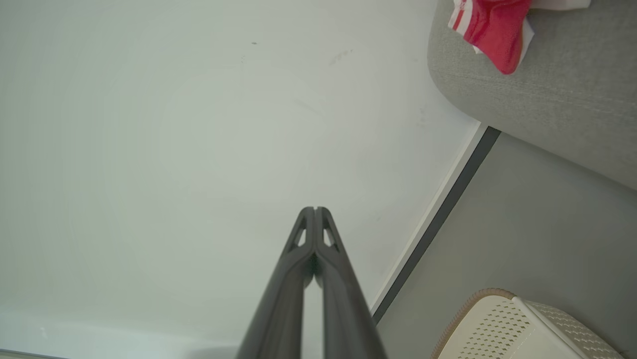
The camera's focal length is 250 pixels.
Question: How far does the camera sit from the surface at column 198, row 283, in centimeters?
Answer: 63.5

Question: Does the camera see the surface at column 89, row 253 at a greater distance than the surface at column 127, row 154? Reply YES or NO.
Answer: YES.

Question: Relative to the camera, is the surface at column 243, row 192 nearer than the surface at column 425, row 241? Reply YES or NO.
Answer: YES.

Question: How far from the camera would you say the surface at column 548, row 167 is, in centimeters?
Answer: 45.3

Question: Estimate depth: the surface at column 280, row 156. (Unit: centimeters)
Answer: 54.6

